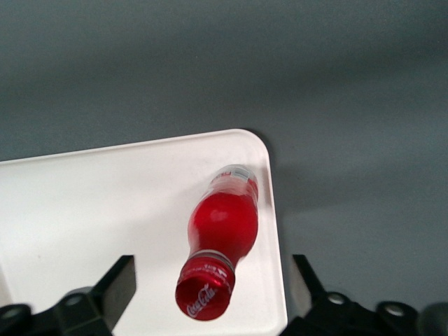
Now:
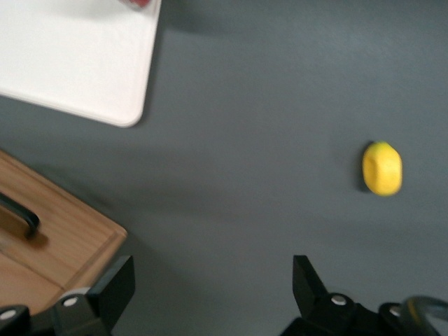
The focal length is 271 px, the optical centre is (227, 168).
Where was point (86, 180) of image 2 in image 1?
out of view
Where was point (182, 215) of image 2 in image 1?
out of view
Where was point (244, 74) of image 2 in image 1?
[406, 231]
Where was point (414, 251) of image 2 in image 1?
out of view
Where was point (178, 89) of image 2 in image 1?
[322, 277]
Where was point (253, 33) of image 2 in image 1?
[403, 180]
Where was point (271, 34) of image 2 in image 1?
[430, 172]
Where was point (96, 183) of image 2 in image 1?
out of view
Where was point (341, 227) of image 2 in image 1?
out of view
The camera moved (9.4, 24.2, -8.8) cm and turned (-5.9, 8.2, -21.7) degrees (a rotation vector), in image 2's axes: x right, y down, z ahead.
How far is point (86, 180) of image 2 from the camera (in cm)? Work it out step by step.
Same point in image 1: out of view, so can't triangulate
Estimated depth ≈ 47.6 cm
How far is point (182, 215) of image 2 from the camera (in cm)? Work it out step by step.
Same point in image 1: out of view, so can't triangulate
Estimated depth ≈ 48.8 cm
